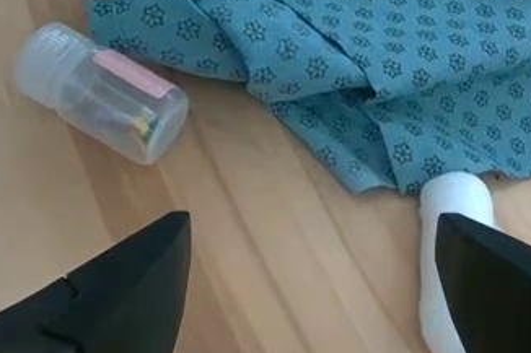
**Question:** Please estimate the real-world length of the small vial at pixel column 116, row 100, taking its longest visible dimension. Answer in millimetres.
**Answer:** 64 millimetres.

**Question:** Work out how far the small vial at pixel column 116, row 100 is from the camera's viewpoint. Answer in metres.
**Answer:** 0.196 metres.

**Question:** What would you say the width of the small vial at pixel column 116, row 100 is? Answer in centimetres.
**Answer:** 3.3 centimetres.

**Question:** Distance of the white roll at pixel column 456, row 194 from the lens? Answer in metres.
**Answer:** 0.222 metres.

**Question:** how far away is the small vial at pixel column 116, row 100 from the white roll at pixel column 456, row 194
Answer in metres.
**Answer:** 0.144 metres.

